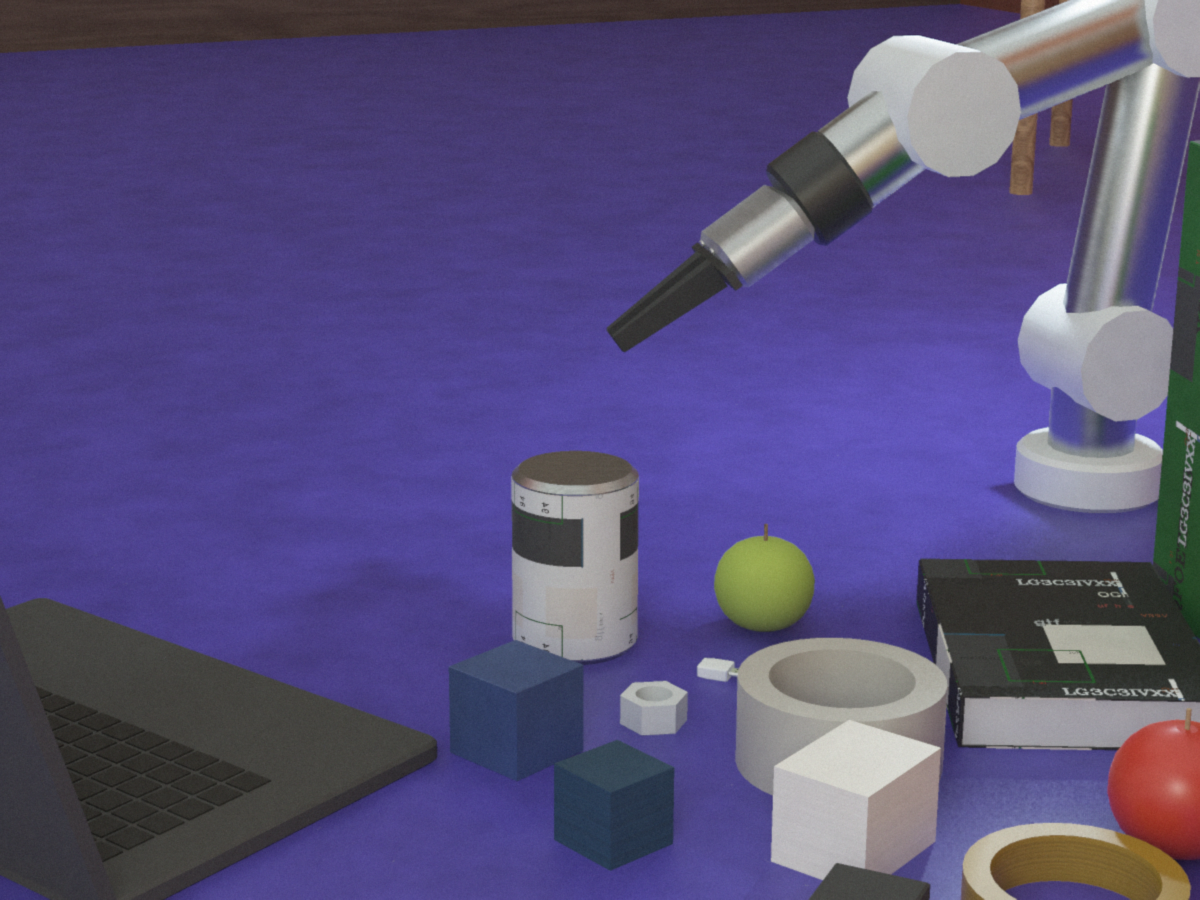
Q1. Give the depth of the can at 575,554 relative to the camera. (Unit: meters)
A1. The can at 575,554 sits 1.23 m from the camera.

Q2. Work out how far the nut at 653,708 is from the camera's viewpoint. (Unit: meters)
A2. In camera coordinates, the nut at 653,708 has a depth of 1.16 m.

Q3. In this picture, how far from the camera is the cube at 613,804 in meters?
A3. Along the camera's viewing axis, the cube at 613,804 is 1.01 m out.

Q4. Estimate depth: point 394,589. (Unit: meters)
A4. In this image, the depth of point 394,589 is roughly 1.37 m.

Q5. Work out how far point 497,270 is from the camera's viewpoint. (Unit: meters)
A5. The camera's distance to point 497,270 comes out to 2.24 m.

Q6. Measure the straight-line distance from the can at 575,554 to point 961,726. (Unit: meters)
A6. The actual distance between the can at 575,554 and point 961,726 is close to 0.24 m.

